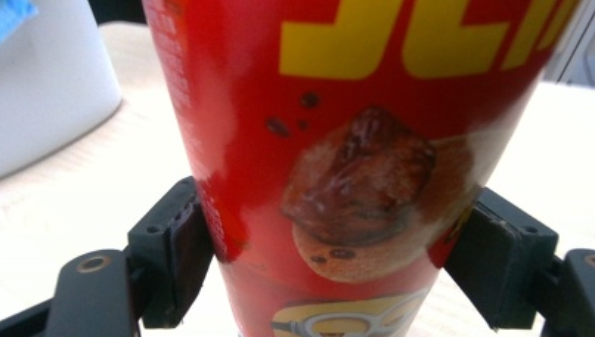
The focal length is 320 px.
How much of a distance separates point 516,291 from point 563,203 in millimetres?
176

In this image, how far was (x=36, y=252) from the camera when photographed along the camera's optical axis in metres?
0.184

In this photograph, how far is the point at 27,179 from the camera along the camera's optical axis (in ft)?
0.768

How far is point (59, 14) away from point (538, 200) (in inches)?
13.93

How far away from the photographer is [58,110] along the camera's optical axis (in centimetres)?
25.2

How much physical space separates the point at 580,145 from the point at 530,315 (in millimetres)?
243

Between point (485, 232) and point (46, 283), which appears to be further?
point (46, 283)

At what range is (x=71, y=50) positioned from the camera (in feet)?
0.813

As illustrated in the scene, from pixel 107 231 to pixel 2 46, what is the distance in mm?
144

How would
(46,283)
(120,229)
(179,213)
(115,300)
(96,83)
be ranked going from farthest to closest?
(96,83) > (120,229) > (46,283) > (179,213) > (115,300)

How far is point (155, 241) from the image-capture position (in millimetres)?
65

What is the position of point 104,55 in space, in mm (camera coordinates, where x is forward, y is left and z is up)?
(282, 173, 101)

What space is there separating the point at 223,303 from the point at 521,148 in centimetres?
23.7

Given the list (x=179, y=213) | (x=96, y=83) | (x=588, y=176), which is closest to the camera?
(x=179, y=213)

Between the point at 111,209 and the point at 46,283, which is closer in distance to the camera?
the point at 46,283

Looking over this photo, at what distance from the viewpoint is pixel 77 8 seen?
24.4 centimetres

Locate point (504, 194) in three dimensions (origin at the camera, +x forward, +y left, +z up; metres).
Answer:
(0.207, -0.133, -0.017)

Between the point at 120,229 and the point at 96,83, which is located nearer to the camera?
the point at 120,229

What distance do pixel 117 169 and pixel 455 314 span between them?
0.238m

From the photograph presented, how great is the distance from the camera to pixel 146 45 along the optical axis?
0.449m

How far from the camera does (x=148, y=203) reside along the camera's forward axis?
0.210 meters

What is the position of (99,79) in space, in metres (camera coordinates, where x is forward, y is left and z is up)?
(0.278, 0.174, 0.079)

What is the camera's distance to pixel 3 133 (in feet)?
0.750
